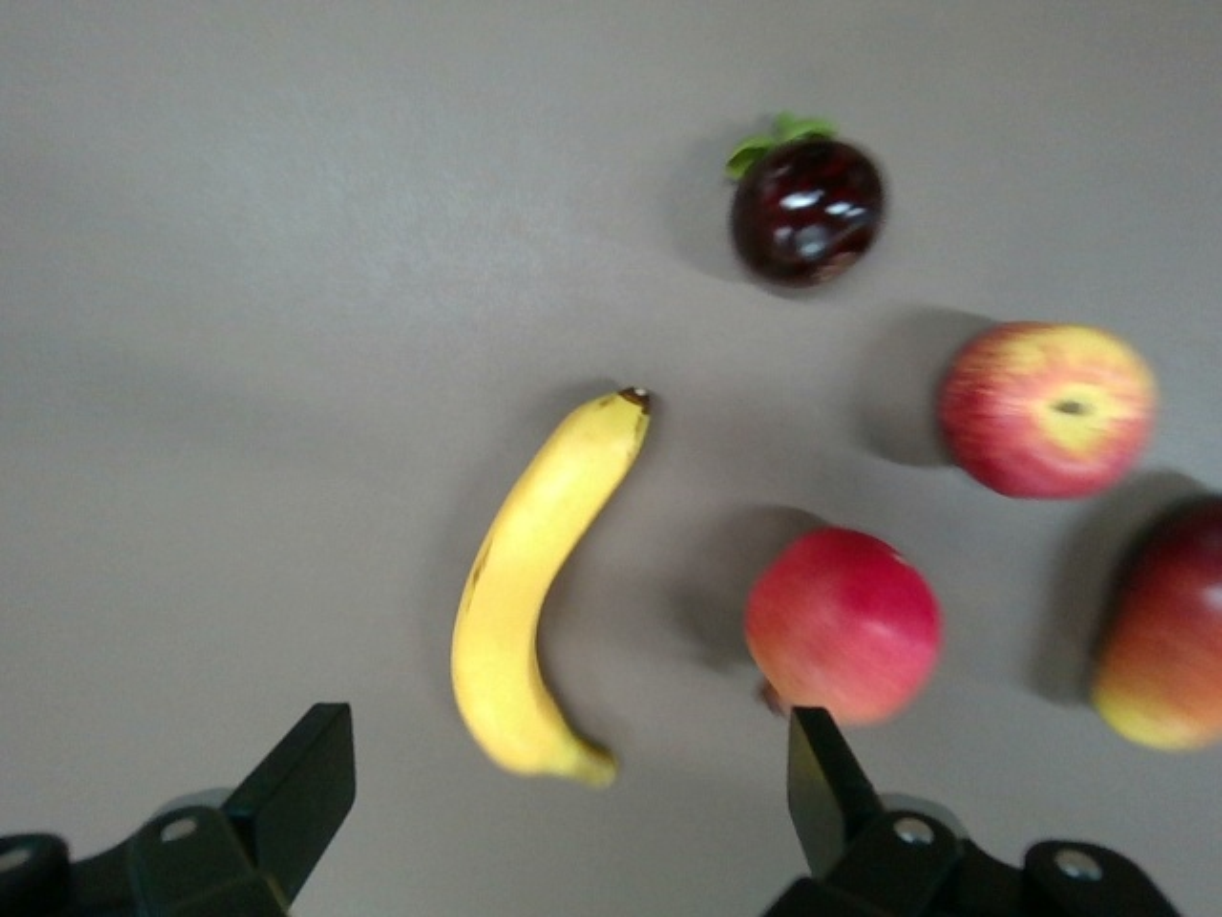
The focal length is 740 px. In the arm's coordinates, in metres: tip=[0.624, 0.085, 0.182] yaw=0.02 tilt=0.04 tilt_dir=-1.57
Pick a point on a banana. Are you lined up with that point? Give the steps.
Banana: pixel (533, 591)
Spot straight below the gripper: (596, 545)
Error right in the image: about -0.026 m
Error up in the image: about -0.012 m
Image right, in the arm's axes = (cos(yaw), sin(yaw)) = (cos(0.02), sin(0.02)) = (1.000, 0.020)
Image up, in the arm's axes = (-sin(yaw), cos(yaw)) = (-0.020, 1.000)
Move = error right * image right + error up * image up = -0.026 * (1.000, 0.020) + (-0.012) * (-0.020, 1.000) = (-0.026, -0.013) m
New position = tip + move = (0.624, 0.085) + (-0.026, -0.013) = (0.598, 0.072) m
Distance to move = sqrt((-0.026)^2 + (-0.013)^2) = 0.029 m
Lined up (within 0.02 m)? 0.029 >= 0.02, so no
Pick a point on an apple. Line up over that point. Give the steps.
Apple: pixel (1047, 405)
Spot straight below the gripper: (596, 545)
Error right in the image: about 0.174 m
Error up in the image: about 0.066 m
Image right, in the arm's axes = (cos(yaw), sin(yaw)) = (cos(0.02), sin(0.02)) = (1.000, 0.020)
Image up, in the arm's axes = (-sin(yaw), cos(yaw)) = (-0.020, 1.000)
Move = error right * image right + error up * image up = 0.174 * (1.000, 0.020) + 0.066 * (-0.020, 1.000) = (0.173, 0.069) m
New position = tip + move = (0.624, 0.085) + (0.173, 0.069) = (0.797, 0.154) m
Distance to move = sqrt(0.173^2 + 0.069^2) = 0.186 m
Lined up to begin with (within 0.02 m)? 0.186 >= 0.02, so no
